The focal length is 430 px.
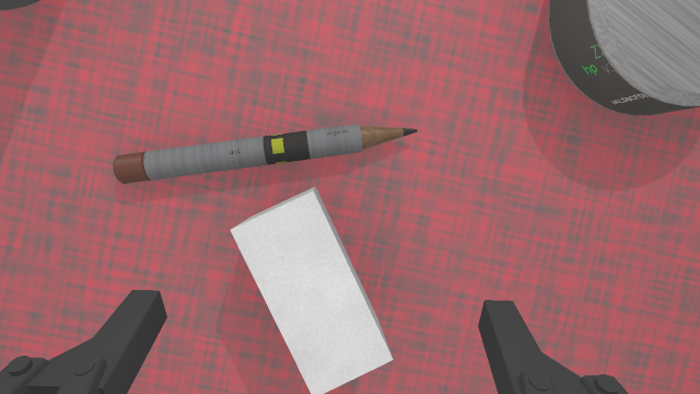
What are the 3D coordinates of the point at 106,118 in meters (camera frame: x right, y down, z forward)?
(-0.100, -0.032, 0.174)

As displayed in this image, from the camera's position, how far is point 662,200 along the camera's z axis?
0.192m

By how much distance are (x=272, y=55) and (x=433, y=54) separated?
68 millimetres

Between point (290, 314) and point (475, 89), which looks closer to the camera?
point (290, 314)

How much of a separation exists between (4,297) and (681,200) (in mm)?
296

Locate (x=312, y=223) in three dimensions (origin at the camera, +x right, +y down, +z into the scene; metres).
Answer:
(-0.012, 0.009, 0.139)

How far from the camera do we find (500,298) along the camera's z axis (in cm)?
19.0

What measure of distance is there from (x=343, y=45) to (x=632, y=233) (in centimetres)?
15.3

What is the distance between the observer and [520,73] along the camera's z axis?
184 millimetres

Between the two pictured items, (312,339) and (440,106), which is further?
(440,106)

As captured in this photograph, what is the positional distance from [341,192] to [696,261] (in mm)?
165

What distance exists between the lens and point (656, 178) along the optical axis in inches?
7.53

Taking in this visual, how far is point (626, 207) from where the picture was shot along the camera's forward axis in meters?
0.191

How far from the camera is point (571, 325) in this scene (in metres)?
0.193

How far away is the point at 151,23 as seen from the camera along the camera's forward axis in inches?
6.83

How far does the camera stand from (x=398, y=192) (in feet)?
0.604
